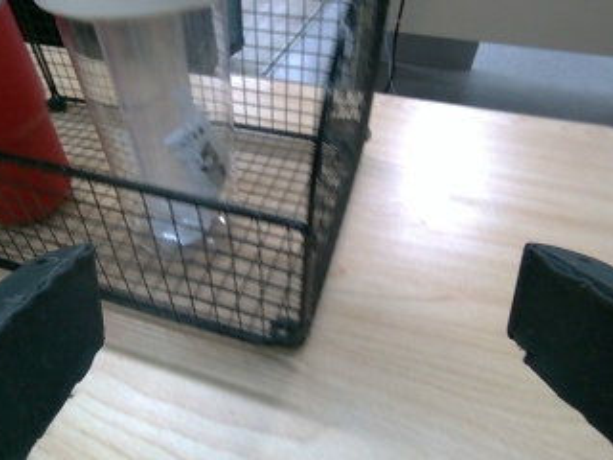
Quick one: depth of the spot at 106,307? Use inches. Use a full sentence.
From the viewpoint of this photo, the spot at 106,307 is 9.5in away.
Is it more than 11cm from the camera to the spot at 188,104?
yes
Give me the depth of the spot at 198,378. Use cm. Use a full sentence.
The spot at 198,378 is at a depth of 21.5cm.
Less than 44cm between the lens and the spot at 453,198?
yes
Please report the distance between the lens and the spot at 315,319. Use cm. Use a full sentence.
The distance between the lens and the spot at 315,319 is 24.6cm.
